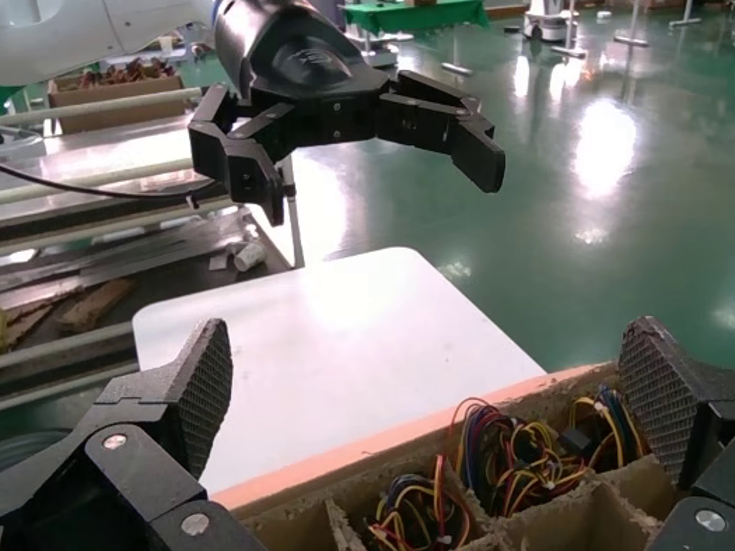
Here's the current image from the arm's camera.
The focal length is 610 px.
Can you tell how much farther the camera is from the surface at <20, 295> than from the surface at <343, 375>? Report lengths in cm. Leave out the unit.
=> 76.5
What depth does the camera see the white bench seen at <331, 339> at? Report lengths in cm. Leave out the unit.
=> 96.6
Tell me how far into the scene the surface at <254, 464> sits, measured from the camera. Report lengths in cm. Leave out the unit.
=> 76.2
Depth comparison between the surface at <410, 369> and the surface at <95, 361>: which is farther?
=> surface at <95, 361>
